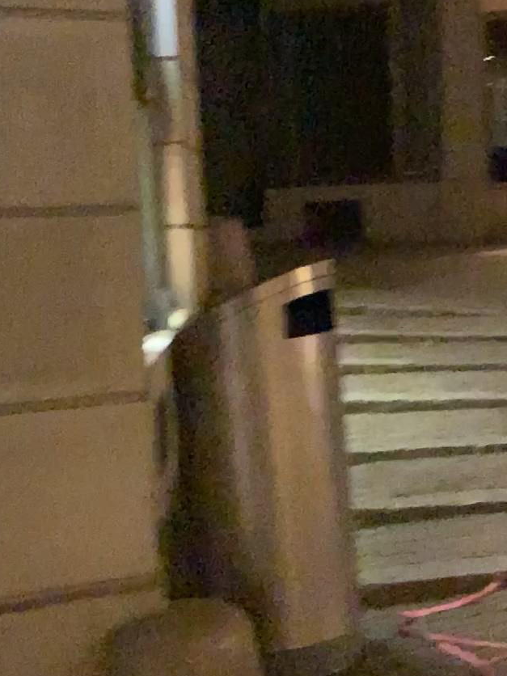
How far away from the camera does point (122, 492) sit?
3.31m

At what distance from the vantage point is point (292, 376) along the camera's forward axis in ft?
11.7

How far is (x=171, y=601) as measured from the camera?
11.2ft

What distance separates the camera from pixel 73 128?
321 cm

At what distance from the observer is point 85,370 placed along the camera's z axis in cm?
325

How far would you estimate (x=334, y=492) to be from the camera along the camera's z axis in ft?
12.3

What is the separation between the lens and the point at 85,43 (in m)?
3.20
